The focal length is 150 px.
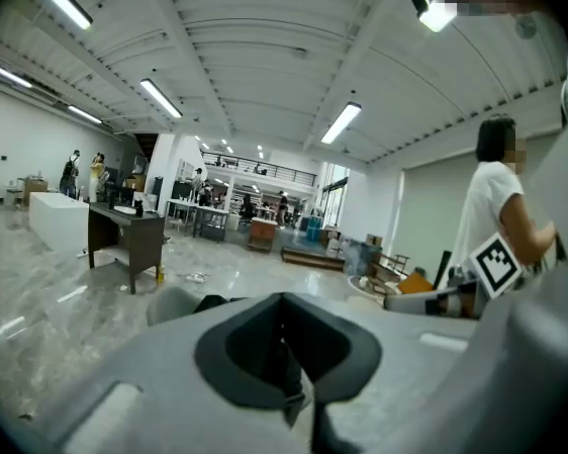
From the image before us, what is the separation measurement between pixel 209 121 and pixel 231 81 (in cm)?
170.1

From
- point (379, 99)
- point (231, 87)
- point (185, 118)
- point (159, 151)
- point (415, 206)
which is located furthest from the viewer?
point (159, 151)

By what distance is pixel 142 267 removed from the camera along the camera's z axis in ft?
3.73

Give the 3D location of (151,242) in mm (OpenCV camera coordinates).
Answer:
(-1325, 170, 1231)

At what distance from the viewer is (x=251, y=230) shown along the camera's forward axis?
11.226ft

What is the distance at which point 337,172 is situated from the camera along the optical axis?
209.41 inches

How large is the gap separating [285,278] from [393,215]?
2560mm

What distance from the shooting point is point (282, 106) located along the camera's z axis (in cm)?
222.3

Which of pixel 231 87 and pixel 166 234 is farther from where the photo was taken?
pixel 166 234

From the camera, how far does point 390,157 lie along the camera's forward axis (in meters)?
2.88

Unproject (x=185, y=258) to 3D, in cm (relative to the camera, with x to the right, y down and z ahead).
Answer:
(-155.4, 51.5, 214.5)

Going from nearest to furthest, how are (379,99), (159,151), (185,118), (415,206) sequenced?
(379,99)
(415,206)
(185,118)
(159,151)

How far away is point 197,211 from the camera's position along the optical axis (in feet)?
10.76

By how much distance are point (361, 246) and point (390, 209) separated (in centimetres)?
103.5

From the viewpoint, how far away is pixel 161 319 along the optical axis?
0.28 meters

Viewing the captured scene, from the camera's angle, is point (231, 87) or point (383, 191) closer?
point (231, 87)

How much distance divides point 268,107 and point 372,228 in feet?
11.26

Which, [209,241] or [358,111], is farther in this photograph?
[209,241]

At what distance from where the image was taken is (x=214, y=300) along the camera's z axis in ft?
1.35

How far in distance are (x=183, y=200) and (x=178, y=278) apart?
8.560ft

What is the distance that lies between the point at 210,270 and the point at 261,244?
1.60 meters

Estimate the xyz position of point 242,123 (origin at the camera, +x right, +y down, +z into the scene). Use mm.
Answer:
(-958, -2375, 3003)

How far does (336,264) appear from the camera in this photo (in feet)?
11.39
